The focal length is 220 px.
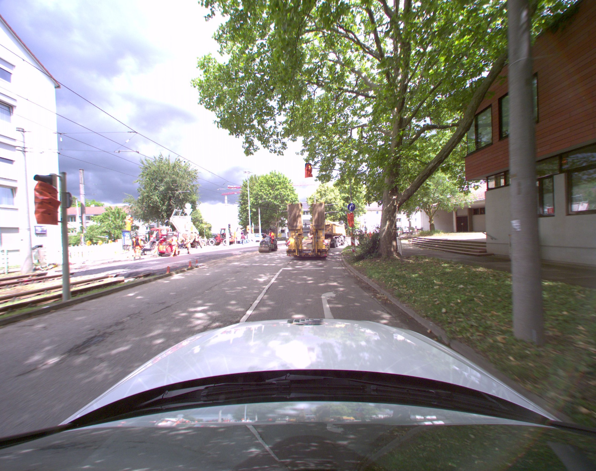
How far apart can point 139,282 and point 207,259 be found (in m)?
7.93

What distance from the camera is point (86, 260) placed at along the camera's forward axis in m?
14.1

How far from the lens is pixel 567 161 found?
8111mm

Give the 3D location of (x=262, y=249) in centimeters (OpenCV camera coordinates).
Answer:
(-352, 137, 1978)

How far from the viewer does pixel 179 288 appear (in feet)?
21.8

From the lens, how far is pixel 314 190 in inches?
2376

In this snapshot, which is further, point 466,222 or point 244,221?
point 244,221

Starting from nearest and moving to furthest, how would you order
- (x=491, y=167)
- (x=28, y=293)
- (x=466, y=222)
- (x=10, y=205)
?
1. (x=28, y=293)
2. (x=491, y=167)
3. (x=10, y=205)
4. (x=466, y=222)

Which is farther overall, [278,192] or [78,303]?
[278,192]

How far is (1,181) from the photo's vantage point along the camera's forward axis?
14475 mm

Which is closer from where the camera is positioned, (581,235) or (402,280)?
(402,280)

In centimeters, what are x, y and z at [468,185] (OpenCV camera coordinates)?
(1110, -324, 1493)

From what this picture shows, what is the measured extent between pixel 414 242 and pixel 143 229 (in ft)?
194

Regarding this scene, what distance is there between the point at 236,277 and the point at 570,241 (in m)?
12.1

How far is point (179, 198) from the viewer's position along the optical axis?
52132 millimetres

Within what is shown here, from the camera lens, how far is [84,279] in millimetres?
9300

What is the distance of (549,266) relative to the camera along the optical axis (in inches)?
298

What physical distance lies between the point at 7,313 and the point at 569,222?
54.0 feet

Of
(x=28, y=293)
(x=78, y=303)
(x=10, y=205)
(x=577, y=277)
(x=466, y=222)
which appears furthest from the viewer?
(x=466, y=222)

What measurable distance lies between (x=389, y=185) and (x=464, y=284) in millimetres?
5687

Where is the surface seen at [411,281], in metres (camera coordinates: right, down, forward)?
(2.89, 1.23, 5.92)

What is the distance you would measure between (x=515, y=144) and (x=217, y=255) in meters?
18.0

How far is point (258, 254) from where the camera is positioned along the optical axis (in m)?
17.9
